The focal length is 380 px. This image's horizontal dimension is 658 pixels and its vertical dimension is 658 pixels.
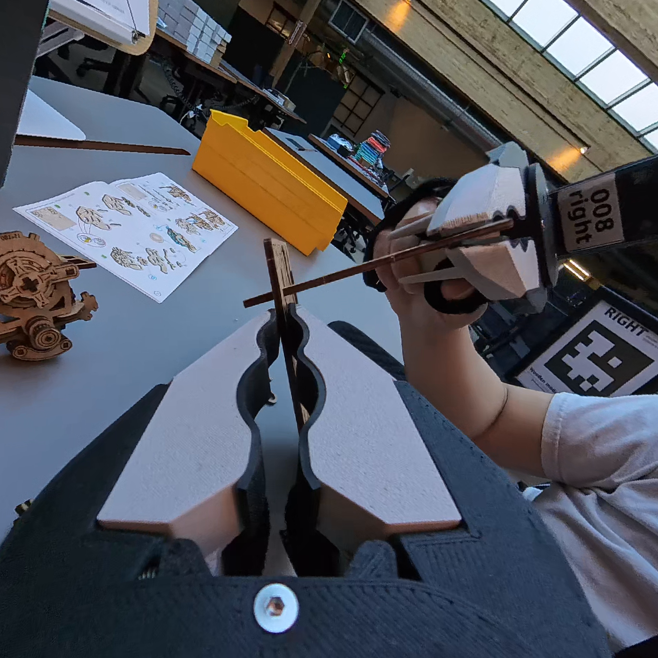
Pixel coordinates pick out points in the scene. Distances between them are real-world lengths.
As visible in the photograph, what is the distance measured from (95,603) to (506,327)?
12.335 feet

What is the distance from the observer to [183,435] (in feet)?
0.252

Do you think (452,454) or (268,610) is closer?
(268,610)

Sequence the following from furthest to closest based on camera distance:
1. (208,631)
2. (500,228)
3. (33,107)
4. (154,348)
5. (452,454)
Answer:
(33,107) > (154,348) > (500,228) > (452,454) > (208,631)

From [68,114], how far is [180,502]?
2.127 feet

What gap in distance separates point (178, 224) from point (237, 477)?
46.3 centimetres

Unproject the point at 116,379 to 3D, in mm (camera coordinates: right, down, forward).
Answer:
(-145, 35, 238)

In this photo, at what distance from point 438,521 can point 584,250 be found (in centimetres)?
25.2

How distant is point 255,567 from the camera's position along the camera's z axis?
0.207 meters

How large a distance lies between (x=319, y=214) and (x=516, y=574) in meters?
0.669

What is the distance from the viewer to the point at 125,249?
354mm

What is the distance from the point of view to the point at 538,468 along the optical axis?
0.433 metres

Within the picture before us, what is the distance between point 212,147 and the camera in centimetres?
65.3

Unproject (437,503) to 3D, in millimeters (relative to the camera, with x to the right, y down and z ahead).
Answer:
(19, 31, 68)

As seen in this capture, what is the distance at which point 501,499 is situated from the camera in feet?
0.231

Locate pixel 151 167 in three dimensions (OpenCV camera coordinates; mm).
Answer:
(-273, -244, 557)

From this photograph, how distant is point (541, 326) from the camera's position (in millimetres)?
2525

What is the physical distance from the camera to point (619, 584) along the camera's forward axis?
337 mm

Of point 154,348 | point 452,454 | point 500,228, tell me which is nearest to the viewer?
point 452,454

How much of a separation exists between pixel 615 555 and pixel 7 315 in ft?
1.598

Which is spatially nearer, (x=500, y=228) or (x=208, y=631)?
(x=208, y=631)

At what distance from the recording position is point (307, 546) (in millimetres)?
239

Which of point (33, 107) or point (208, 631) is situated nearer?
point (208, 631)
